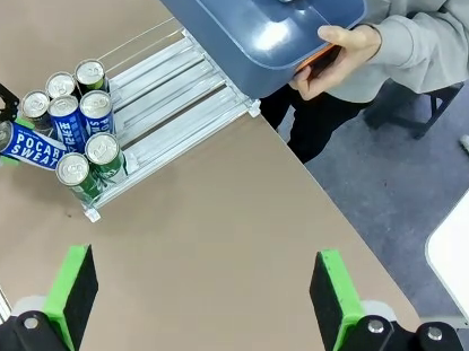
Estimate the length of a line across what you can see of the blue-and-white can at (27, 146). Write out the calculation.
Physical size: about 4.6 cm
Endpoints: (22, 160), (33, 131)
Size in the image = sqrt((33 - 22)^2 + (160 - 131)^2) = 31 px
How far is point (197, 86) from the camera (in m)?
0.80
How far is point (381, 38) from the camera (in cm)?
49.3
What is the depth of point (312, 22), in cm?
58.8
